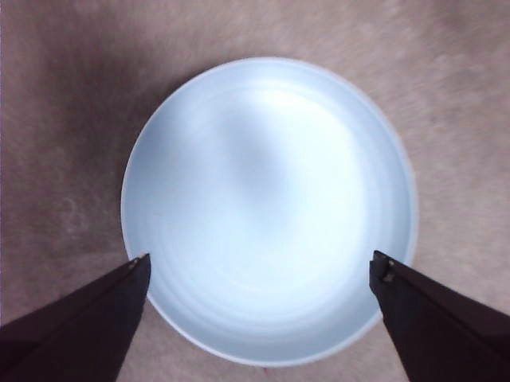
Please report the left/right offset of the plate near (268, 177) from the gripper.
5mm right

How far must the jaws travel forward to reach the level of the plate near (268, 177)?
135mm

